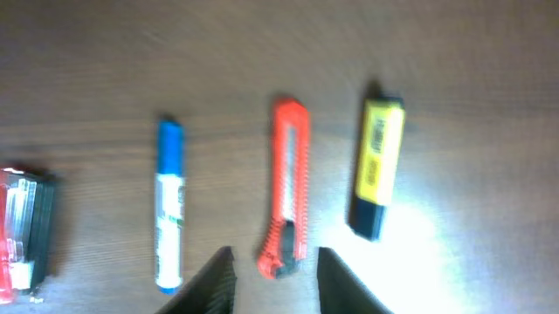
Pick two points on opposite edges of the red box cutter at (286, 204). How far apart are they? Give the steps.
True span ≈ 14.5 cm
Endpoints: (279, 277), (298, 102)
Span in pixels = √((298 − 279)² + (277 − 102)²) = 176 px
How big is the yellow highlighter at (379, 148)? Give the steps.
True span ≈ 11.2 cm
Endpoints: (369, 238), (386, 98)
Span in pixels = √((386 − 369)² + (238 − 98)²) = 141 px
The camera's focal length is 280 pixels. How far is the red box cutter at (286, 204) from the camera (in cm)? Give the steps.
Distance = focal length × true span ÷ span in pixels = 280 × 14.5 ÷ 176 = 23.1 cm
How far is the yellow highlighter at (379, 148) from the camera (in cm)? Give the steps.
Distance = focal length × true span ÷ span in pixels = 280 × 11.2 ÷ 141 = 22.2 cm
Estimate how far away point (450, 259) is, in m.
0.27
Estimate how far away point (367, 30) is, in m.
0.21
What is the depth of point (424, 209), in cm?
25.1
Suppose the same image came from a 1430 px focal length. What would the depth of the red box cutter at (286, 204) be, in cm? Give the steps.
Distance = focal length × true span ÷ span in pixels = 1430 × 14.5 ÷ 176 = 117.8 cm
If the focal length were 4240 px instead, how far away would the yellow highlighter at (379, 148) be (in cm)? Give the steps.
Distance = focal length × true span ÷ span in pixels = 4240 × 11.2 ÷ 141 = 336.8 cm
